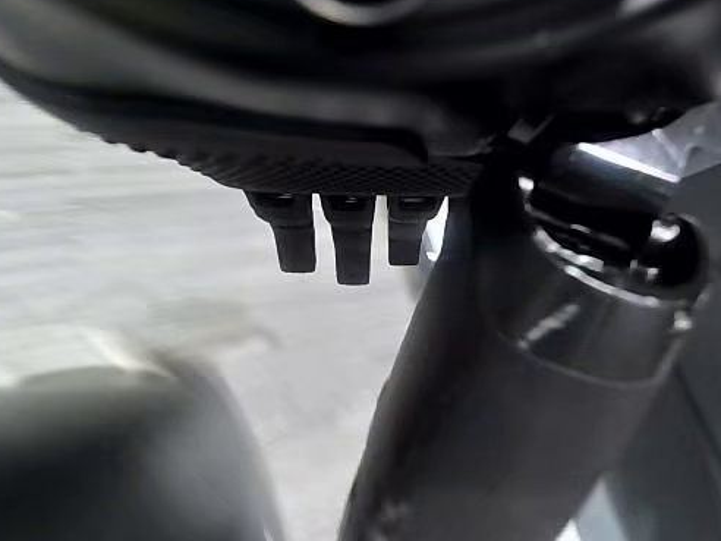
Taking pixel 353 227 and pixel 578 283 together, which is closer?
pixel 578 283

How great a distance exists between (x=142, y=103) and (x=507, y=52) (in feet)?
0.153

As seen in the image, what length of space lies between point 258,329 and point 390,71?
1.987 ft

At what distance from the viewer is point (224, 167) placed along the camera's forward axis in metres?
0.077

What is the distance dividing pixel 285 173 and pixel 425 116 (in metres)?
0.031

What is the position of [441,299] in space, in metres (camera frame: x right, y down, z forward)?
(0.012, 0.004, 0.063)

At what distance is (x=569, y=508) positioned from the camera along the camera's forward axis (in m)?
0.062

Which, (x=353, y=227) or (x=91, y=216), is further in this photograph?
(x=91, y=216)

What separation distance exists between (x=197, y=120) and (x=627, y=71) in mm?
55

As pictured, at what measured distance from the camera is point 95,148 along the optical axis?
2.208 ft

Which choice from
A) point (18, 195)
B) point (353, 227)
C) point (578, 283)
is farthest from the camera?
point (18, 195)

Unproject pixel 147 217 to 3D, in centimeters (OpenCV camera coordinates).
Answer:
(-29.5, -7.3, 65.3)

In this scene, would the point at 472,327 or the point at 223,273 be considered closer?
the point at 472,327

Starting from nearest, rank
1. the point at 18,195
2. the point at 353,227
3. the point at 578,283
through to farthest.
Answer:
the point at 578,283, the point at 353,227, the point at 18,195

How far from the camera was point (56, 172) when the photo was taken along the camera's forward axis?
650 mm

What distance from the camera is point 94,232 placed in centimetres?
63.1

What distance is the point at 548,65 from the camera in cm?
4.9

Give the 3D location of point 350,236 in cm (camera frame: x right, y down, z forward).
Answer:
(-0.3, -1.2, 15.7)

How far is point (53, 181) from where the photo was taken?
64.4 centimetres

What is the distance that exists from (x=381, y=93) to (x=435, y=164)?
0.017 m

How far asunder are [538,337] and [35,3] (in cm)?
6.7

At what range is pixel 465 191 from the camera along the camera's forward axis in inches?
2.81

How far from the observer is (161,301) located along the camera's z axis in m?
0.617
